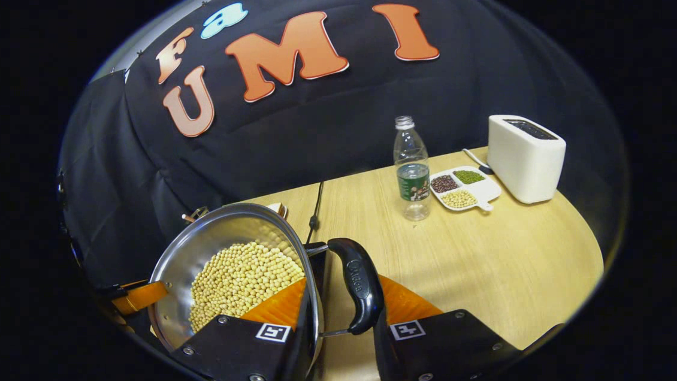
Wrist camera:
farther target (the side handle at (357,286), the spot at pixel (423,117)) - the spot at pixel (423,117)
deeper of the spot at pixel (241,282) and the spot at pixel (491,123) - the spot at pixel (491,123)
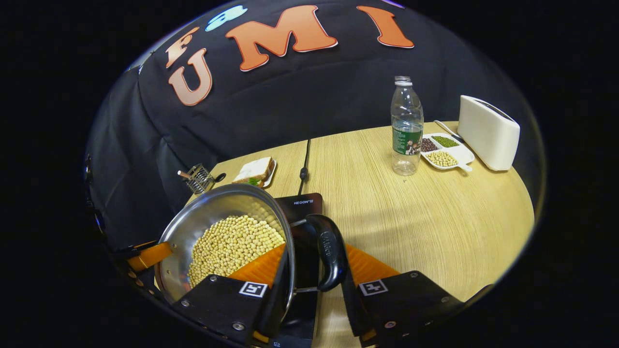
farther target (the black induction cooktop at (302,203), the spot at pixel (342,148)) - the spot at pixel (342,148)
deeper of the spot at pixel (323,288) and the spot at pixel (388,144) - the spot at pixel (388,144)
